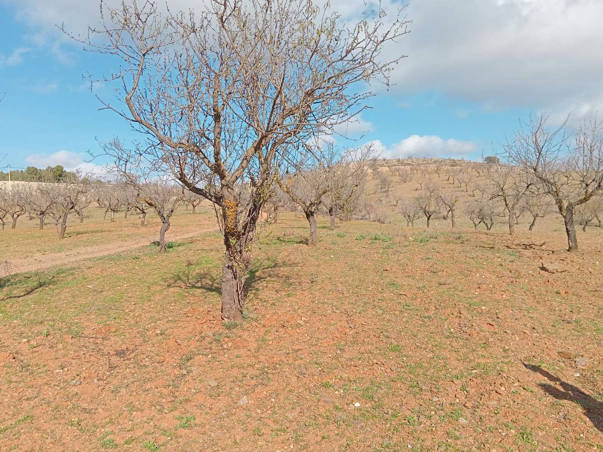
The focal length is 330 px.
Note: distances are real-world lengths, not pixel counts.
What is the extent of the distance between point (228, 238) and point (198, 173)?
1528 mm

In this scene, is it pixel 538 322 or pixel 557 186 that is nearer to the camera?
pixel 538 322

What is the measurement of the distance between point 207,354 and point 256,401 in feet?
5.61

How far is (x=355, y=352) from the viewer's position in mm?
6098

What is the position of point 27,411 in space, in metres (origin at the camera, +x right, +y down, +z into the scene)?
(-3.84, 2.61, 4.57)

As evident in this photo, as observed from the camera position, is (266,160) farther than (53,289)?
No

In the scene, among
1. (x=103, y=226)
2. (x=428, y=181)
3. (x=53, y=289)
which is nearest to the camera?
(x=53, y=289)

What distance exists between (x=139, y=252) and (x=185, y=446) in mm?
15221

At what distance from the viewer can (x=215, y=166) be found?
669 cm

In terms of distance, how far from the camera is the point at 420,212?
1635 inches

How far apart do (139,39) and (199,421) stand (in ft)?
21.5

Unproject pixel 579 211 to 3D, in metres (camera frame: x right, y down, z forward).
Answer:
(25.59, -1.30, 30.06)

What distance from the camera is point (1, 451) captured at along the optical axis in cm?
383

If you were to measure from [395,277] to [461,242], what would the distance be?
7.53 metres

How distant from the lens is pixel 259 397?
16.1ft

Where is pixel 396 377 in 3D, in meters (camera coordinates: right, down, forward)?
(1.53, 2.45, 5.29)

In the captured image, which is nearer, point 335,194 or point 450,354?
point 450,354

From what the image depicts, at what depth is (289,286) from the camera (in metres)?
9.95

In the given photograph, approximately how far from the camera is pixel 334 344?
252 inches

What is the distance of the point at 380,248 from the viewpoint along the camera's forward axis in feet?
48.7

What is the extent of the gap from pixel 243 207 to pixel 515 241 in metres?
15.1

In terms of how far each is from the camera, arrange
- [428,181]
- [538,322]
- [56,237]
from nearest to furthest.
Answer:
[538,322] < [56,237] < [428,181]

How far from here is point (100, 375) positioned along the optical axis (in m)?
5.46
